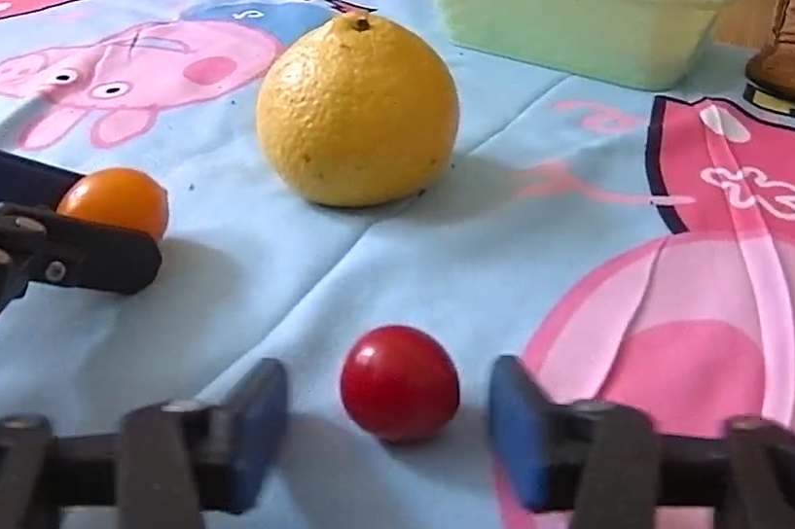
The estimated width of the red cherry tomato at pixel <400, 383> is 1.0 in.
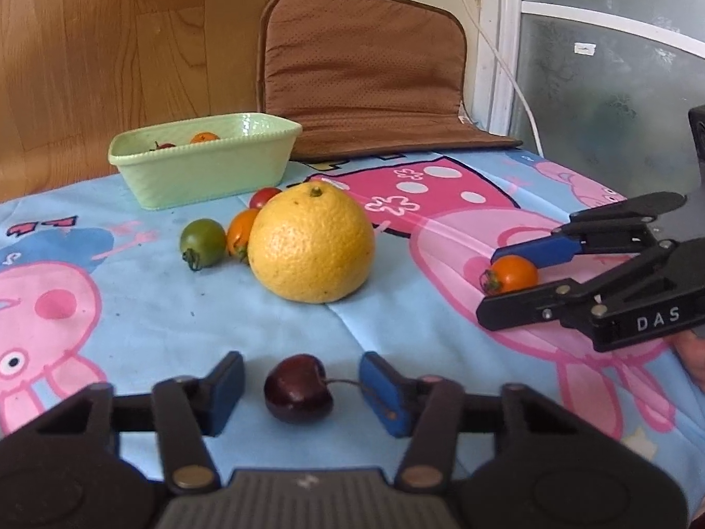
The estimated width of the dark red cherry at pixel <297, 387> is 1.0 in.
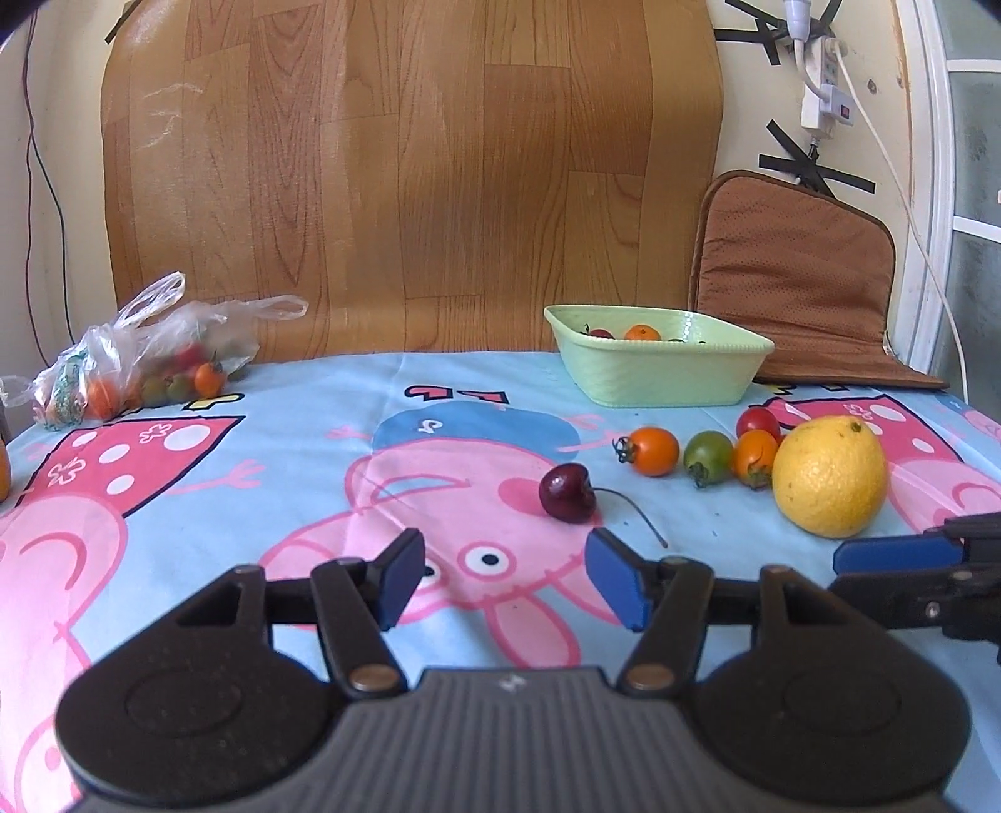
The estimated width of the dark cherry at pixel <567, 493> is 1.0 in.
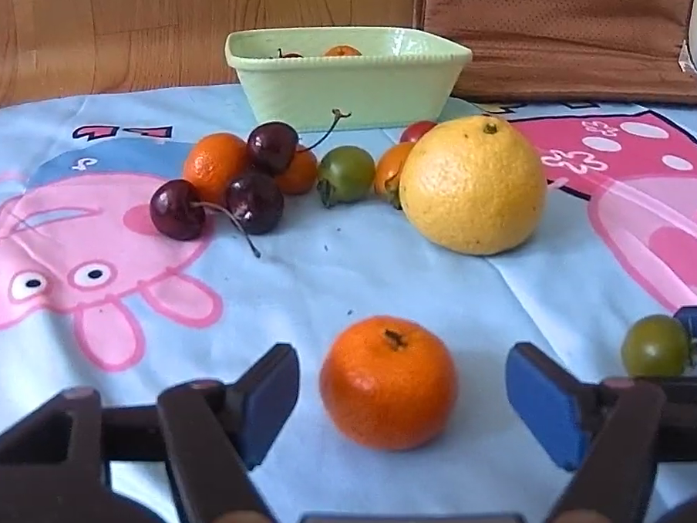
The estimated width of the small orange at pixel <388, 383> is 1.6 in.
